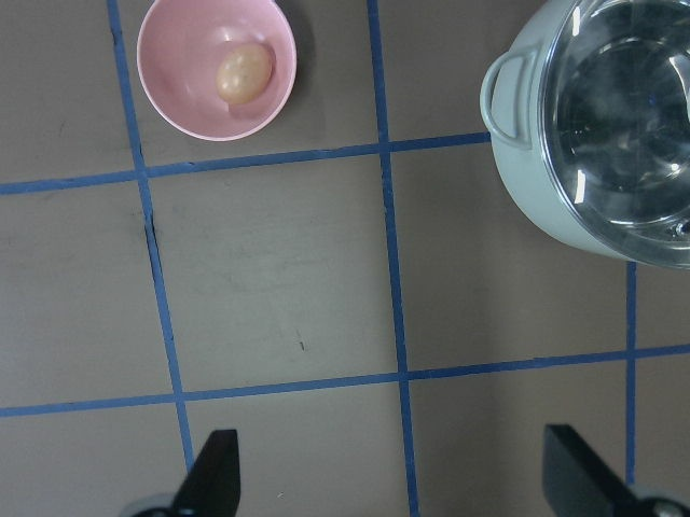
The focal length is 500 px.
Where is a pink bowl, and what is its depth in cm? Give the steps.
Pixel: (178, 97)
Edges: (138, 70), (295, 70)
Apparent span = 295 - 138 = 157 px
Actual span ~ 13.2 cm
Distance = focal length * actual span / apparent span = 500 * 13.2 / 157 = 42.0 cm
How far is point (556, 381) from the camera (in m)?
0.524
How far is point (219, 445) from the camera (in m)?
0.134
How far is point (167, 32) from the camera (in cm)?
43.2
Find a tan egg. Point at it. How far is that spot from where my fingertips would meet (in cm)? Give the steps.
Where the fingertips would meet: pixel (386, 439), depth ~ 16.0 cm
Tan egg: pixel (245, 73), depth ~ 43.4 cm
Forward = object depth - fingertip depth = 43.4 - 16.0 = 27.4 cm
Right of the fingertips ~ -10.3 cm
Down from the fingertips ~ -21.9 cm
Distance = sqrt(forward**2 + right**2 + down**2) = sqrt(27.4**2 + (-10.3)**2 + (-21.9)**2) = 36.6 cm
